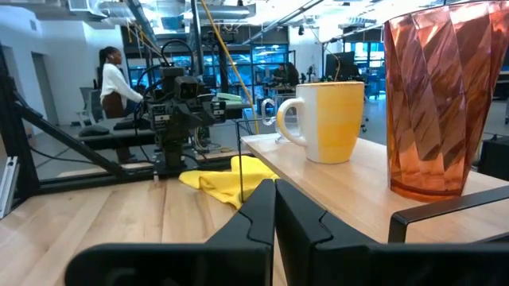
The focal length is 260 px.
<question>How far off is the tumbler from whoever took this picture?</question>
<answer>Along the camera's viewing axis, the tumbler is 20.1 centimetres out.</answer>
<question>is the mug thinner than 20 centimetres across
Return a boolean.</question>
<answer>true</answer>
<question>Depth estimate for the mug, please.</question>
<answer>The mug is at a depth of 30.8 centimetres.</answer>
